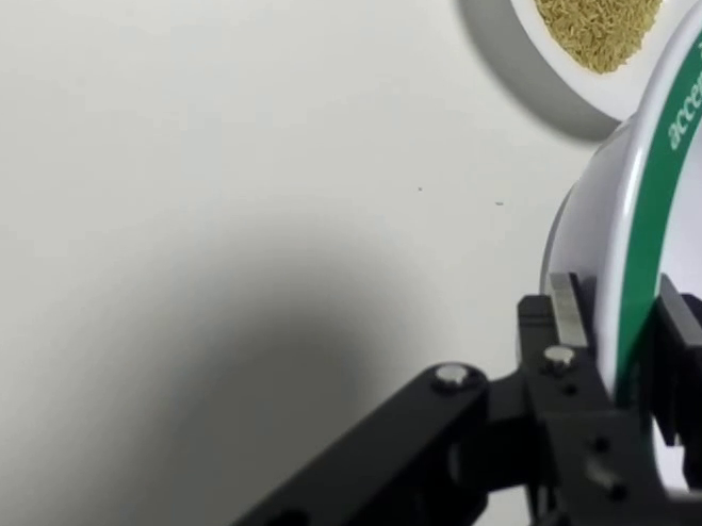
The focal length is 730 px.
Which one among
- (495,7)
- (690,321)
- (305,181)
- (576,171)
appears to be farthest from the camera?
(576,171)

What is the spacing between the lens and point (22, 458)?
14.75 inches

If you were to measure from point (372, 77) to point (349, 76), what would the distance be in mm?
13

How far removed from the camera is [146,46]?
13.98 inches

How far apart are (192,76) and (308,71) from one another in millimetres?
59

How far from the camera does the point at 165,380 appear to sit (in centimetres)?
39.5

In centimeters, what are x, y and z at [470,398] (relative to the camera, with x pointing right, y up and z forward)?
(1.9, -2.2, 11.6)

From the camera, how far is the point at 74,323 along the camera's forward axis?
370 mm

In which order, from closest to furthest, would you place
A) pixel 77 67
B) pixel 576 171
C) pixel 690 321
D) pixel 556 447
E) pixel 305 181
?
pixel 556 447
pixel 690 321
pixel 77 67
pixel 305 181
pixel 576 171

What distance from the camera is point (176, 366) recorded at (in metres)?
0.395

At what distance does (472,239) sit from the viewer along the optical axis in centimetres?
45.8

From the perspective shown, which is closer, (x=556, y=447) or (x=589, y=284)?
(x=556, y=447)

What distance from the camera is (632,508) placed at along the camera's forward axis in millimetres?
82

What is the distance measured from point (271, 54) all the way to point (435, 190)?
0.125m

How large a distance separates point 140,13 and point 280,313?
6.54 inches

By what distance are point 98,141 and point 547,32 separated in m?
0.247

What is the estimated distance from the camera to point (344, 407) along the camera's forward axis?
44.4cm

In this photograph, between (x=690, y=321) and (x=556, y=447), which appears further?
(x=690, y=321)

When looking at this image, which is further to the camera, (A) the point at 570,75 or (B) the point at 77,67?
(A) the point at 570,75

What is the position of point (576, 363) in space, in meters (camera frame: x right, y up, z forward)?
(0.038, -0.017, 0.120)

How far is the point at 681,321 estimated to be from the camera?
13.8 cm

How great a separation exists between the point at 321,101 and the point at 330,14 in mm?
46

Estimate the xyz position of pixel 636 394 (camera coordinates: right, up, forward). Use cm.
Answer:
(6.0, -2.8, 14.7)
